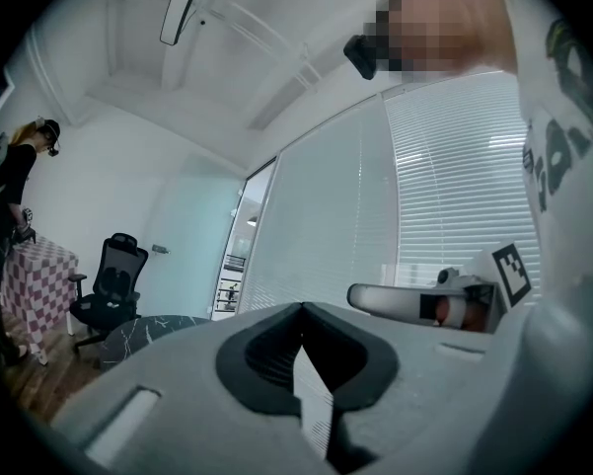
Tell me the distance from the viewpoint to the spot at pixel <258, 149>. No need to be exact.
8 ft
Which of these two is further from the camera: the spot at pixel <265, 223>, the spot at pixel <202, 306>?
the spot at pixel <202, 306>
Identify the one closer to the camera: the spot at pixel <298, 185> or the spot at pixel <402, 231>.
the spot at pixel <402, 231>
Tell me the distance from the viewpoint to the spot at pixel <239, 240>. No need to be exact.
8 ft
Please compute the straight-line distance between the spot at pixel <239, 240> and the spot at pixel <298, 185>. No need to be exact.
6 ft
